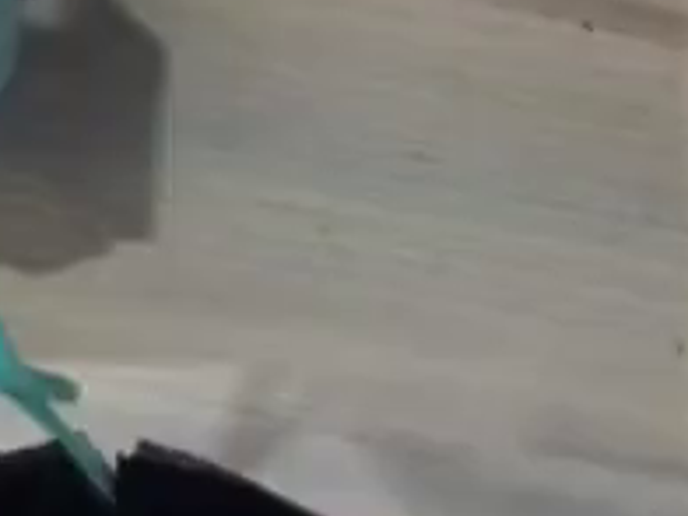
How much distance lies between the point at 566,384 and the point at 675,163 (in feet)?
0.17

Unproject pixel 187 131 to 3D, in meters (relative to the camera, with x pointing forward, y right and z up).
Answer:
(0.222, -0.027, 0.022)

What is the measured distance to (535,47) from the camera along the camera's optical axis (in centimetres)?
22.2

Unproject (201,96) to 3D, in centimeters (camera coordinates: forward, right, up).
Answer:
(21.8, -2.4, 2.7)

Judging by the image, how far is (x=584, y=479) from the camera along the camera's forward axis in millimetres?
283

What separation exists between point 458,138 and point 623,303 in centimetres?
5.1

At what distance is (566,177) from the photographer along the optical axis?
23.7cm

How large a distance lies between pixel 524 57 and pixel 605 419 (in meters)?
0.09

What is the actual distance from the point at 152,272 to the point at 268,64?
0.05 m

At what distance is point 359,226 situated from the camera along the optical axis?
0.781 ft

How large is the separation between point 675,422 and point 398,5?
4.45 inches

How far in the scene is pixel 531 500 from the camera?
286 millimetres

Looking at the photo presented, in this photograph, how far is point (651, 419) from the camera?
275mm

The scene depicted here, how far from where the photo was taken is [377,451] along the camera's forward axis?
0.893 feet

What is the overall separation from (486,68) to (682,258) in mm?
57

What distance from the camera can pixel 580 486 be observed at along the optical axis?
285 mm

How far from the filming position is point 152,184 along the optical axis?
227mm

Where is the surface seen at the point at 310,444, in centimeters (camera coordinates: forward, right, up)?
(26.9, -0.7, -3.9)
